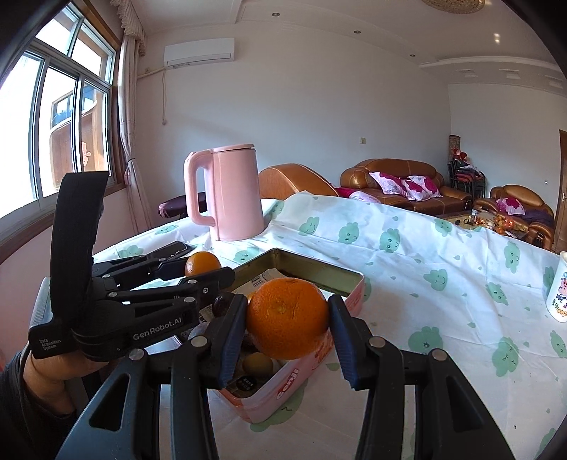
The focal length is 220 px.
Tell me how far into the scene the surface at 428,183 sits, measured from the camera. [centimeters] 256.8cm.
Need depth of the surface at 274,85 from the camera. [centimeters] 208.5cm.
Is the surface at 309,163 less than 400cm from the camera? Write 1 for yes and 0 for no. 1
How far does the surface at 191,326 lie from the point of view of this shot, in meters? 0.119m.
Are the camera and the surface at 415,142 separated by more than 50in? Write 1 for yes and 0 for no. 1
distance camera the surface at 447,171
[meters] 3.339m.
